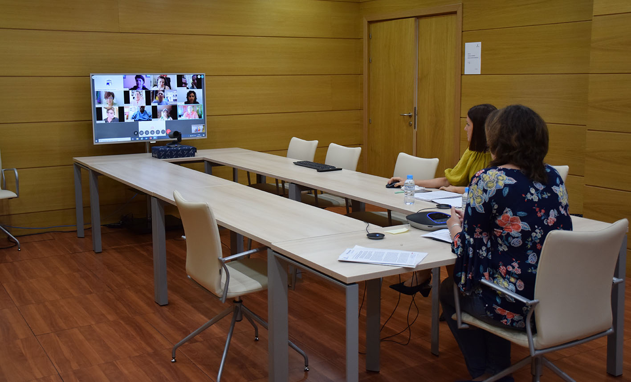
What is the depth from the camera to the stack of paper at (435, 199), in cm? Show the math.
Edges: (414, 193), (461, 203)
Actual size across the line of sight ~ 28.9 cm
Apparent size = sqrt((461 - 414)**2 + (203 - 193)**2) = 48 px
Focal length ~ 630 px
Distance from the camera = focal length * actual size / apparent size = 630 * 28.9 / 48 = 379.3 cm
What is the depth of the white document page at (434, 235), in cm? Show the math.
Edges: (421, 235), (451, 242)
Actual size across the line of sight ~ 14.3 cm
Apparent size = sqrt((451 - 421)**2 + (242 - 235)**2) = 31 px
Distance from the camera = focal length * actual size / apparent size = 630 * 14.3 / 31 = 290.6 cm
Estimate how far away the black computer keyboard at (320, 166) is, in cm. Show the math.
Edges: (294, 161), (340, 170)
Actual size across the line of sight ~ 37.1 cm
Apparent size = sqrt((340 - 294)**2 + (170 - 161)**2) = 47 px
Distance from the camera = focal length * actual size / apparent size = 630 * 37.1 / 47 = 497.3 cm
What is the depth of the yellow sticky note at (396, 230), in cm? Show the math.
Edges: (385, 232), (408, 228)
Actual size across the line of sight ~ 11.5 cm
Apparent size = sqrt((408 - 385)**2 + (232 - 228)**2) = 23 px
Distance from the camera = focal length * actual size / apparent size = 630 * 11.5 / 23 = 315.0 cm
